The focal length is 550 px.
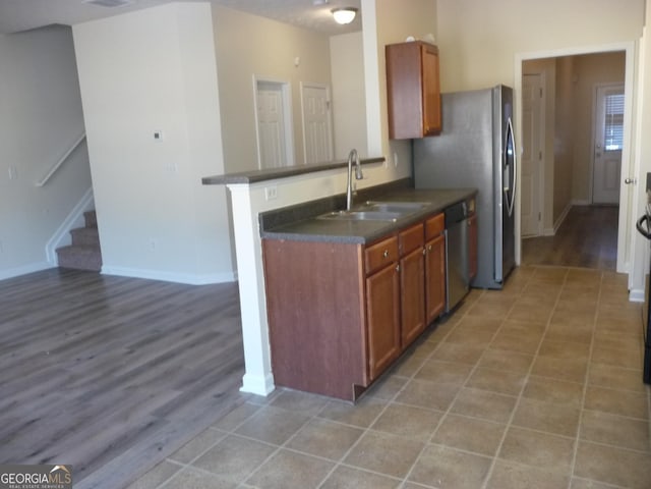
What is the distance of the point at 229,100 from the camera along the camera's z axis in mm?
5180

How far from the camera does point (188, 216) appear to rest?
532 cm

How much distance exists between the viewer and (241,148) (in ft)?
17.6

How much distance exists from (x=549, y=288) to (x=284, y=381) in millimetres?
2678

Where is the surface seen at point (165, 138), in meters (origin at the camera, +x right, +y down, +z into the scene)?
(-1.54, -1.02, 5.27)

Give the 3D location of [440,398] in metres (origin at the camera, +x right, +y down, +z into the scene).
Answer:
(0.59, 0.78, 2.79)

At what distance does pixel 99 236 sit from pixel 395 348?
4.36 meters

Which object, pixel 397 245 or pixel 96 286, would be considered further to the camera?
pixel 96 286

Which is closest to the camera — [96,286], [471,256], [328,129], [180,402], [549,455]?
[549,455]

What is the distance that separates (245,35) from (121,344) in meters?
3.19

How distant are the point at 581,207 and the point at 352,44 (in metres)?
4.73

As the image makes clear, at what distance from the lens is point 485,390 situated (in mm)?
2855

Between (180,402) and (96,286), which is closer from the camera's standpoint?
(180,402)

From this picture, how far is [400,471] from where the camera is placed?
2211 mm

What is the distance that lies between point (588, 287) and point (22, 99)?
20.1ft

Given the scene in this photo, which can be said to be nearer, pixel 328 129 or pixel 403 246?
pixel 403 246

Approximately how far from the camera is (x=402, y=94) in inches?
166

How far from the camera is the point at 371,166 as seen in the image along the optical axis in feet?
13.4

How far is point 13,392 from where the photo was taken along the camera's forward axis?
3146 mm

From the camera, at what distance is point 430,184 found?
4.82 meters

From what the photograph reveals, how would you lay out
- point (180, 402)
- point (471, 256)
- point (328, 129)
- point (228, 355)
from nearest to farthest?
point (180, 402) < point (228, 355) < point (471, 256) < point (328, 129)

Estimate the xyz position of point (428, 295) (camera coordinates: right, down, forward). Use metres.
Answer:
(0.67, 0.33, 3.54)

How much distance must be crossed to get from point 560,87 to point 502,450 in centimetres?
660
